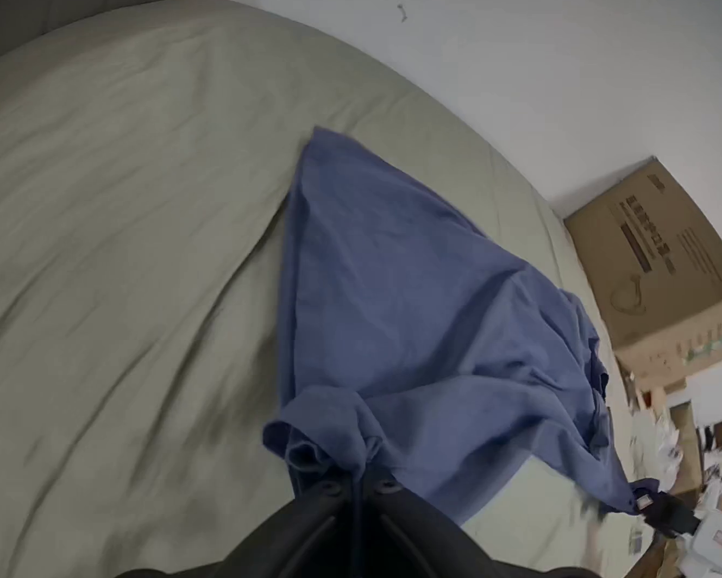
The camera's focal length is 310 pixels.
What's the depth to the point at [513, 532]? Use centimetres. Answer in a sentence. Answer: Looking through the camera, the point at [513, 532] is about 20.6 cm away.
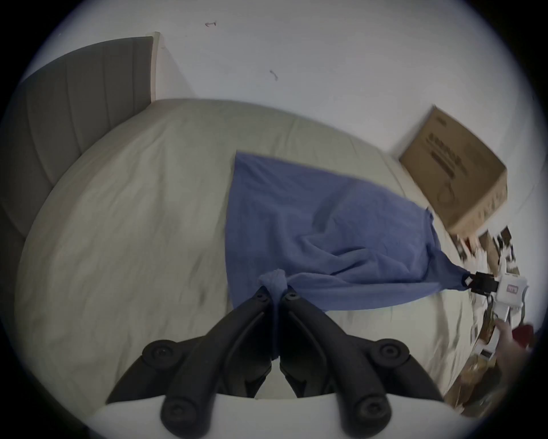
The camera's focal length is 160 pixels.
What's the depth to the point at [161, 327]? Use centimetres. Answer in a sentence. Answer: Looking through the camera, the point at [161, 327] is about 11.4 cm away.
